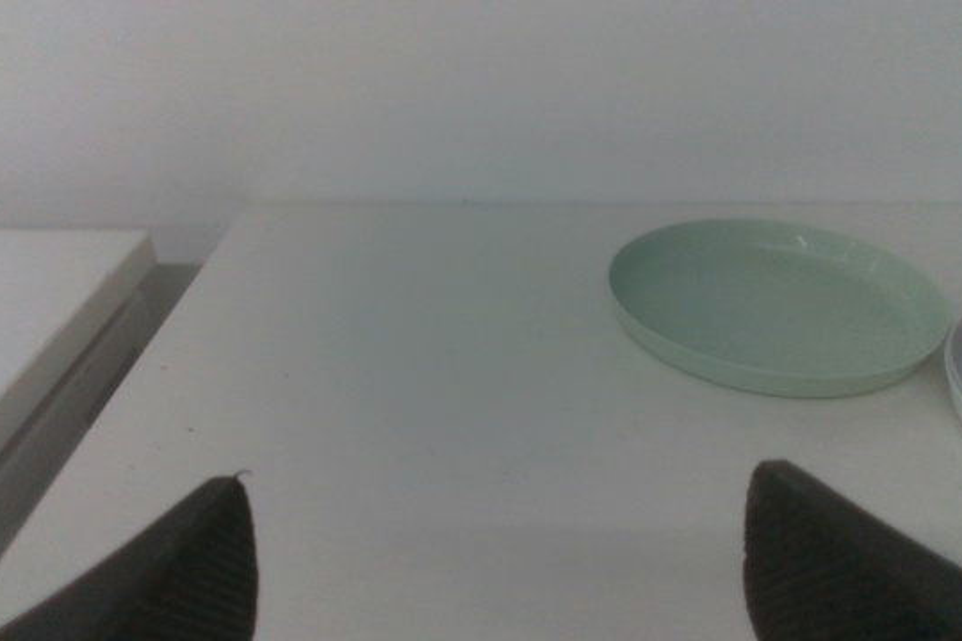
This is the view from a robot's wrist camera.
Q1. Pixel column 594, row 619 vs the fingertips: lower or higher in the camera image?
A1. lower

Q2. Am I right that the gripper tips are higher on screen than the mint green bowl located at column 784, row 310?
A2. no

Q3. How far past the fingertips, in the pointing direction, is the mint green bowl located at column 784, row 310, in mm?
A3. 345

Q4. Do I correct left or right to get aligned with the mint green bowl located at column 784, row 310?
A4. right

